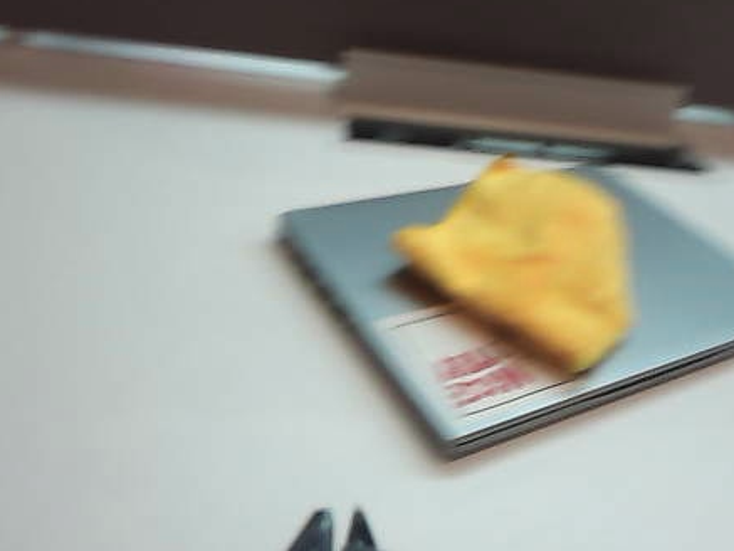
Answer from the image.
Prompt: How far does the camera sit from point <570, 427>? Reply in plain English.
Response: The photo places point <570, 427> at a depth of 44 centimetres.

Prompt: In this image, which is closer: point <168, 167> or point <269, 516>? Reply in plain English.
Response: Between point <168, 167> and point <269, 516>, the one that comes first in depth is point <269, 516>.

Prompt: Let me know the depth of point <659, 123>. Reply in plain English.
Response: From the lens, point <659, 123> is about 81 centimetres away.

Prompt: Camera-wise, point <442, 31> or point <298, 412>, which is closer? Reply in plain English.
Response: Of point <442, 31> and point <298, 412>, the shallower in depth is point <298, 412>.

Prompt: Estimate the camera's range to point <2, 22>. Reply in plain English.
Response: The photo places point <2, 22> at a depth of 75 centimetres.

